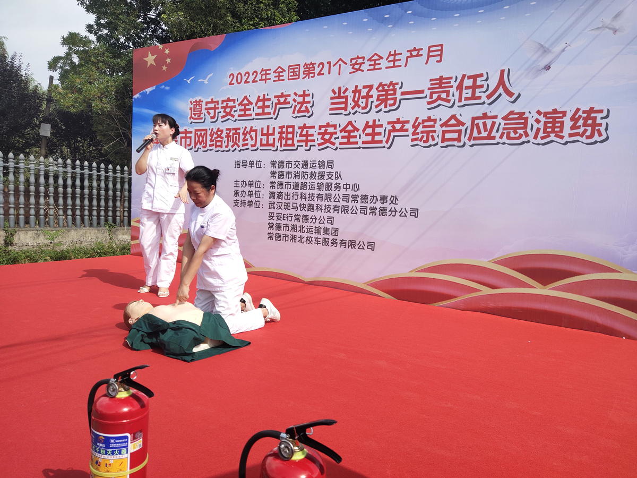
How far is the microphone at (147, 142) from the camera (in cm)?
574.0
